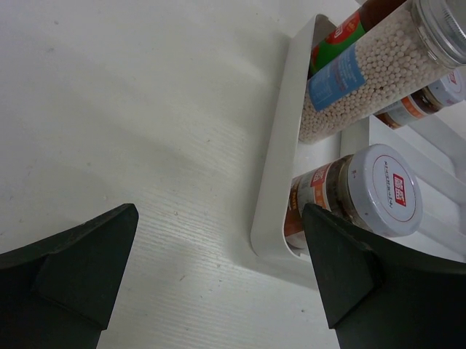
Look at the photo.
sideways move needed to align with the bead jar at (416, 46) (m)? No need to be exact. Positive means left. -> -0.13
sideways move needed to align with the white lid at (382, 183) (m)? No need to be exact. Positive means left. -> -0.10
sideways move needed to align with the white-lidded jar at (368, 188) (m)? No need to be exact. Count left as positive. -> -0.09
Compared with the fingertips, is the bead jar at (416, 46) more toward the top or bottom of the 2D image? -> Top.
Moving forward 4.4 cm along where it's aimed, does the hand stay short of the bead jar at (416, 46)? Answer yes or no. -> Yes.
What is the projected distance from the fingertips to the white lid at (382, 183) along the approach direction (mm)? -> 27
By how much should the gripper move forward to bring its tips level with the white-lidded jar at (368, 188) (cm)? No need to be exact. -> 2
